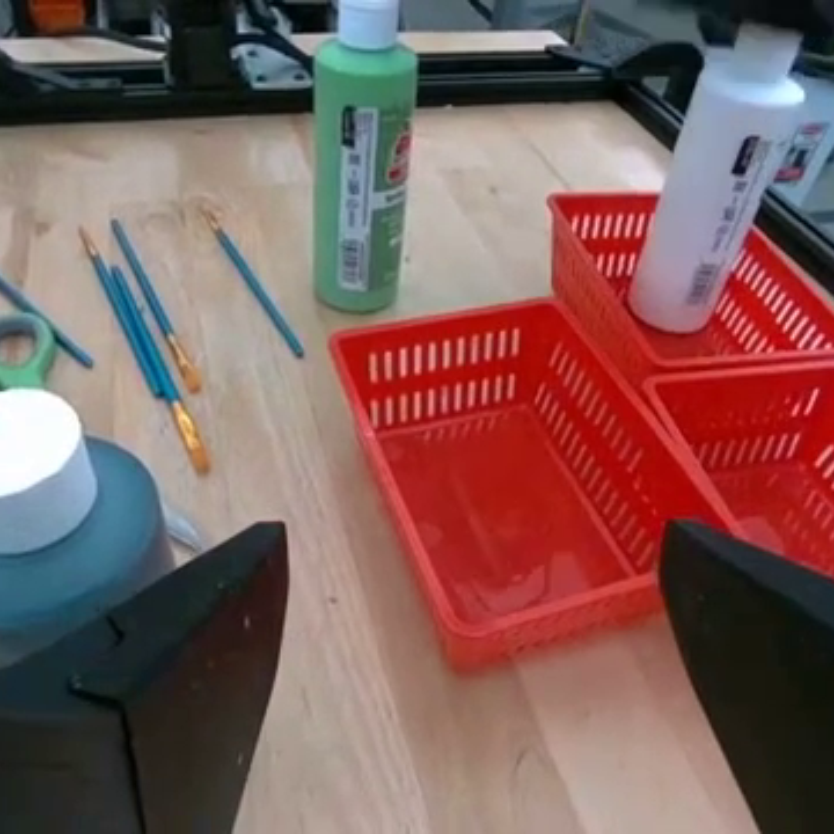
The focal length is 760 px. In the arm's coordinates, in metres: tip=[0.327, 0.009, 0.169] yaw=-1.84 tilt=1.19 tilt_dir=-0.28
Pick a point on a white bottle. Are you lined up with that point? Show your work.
White bottle: pixel (714, 191)
Spot straight below the gripper: below the picture
Gap right in the picture ≈ 0.145 m
Gap up in the picture ≈ 0.282 m
Picture right, in the arm's axes = (cos(yaw), sin(yaw)) = (cos(-1.84), sin(-1.84)) = (-0.266, -0.964)
Picture up, in the arm's axes = (-sin(yaw), cos(yaw)) = (0.964, -0.266)
Move = gap right × picture right + gap up × picture up = 0.145 × (-0.266, -0.964) + 0.282 × (0.964, -0.266) = (0.233, -0.215) m
New position = tip + move = (0.327, 0.009) + (0.233, -0.215) = (0.560, -0.206) m
Distance to move = √(0.233² + (-0.215)²) = 0.317 m
Lined up (within 0.02 m)? 0.317 ≥ 0.02, so no
